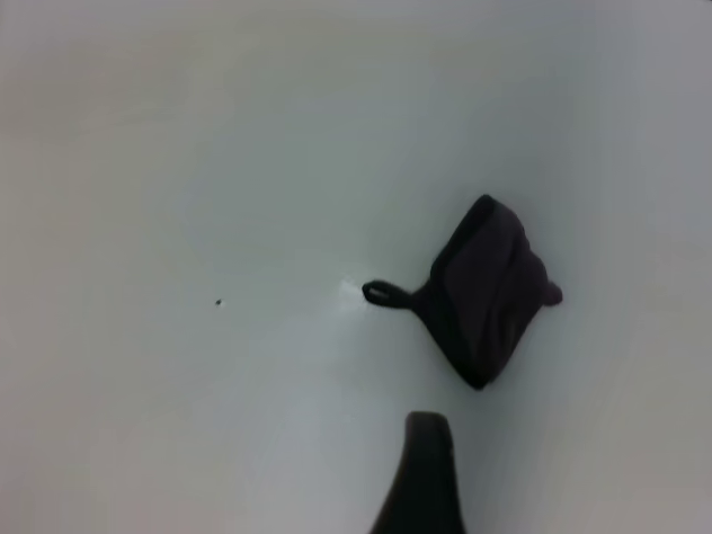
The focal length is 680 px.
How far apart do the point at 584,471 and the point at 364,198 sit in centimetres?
27.0

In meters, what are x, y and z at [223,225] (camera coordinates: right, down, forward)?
(-0.104, -0.032, 0.536)

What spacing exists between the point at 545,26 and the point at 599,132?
9.4 cm

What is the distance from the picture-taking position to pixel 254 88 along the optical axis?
0.540 meters

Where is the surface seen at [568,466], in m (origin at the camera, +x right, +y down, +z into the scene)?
(0.163, 0.154, 0.530)

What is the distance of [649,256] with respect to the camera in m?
0.538

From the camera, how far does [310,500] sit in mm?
526

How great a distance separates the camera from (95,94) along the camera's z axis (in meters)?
0.539

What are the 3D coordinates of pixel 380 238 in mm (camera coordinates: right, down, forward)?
(19, -23, 536)

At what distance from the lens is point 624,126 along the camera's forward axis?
542mm

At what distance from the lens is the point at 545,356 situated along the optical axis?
53.4cm

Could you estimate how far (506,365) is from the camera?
532 mm

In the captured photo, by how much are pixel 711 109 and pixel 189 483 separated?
19.61 inches

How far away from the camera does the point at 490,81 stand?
1.781ft

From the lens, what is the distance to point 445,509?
0.312ft

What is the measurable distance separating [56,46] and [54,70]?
0.061 feet

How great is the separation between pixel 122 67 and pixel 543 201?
1.133ft

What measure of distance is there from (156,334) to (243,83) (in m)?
0.207
